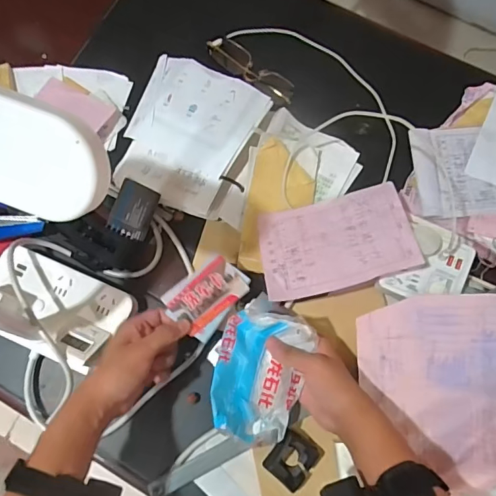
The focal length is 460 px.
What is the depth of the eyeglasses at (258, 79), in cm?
63.1
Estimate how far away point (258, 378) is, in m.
0.44
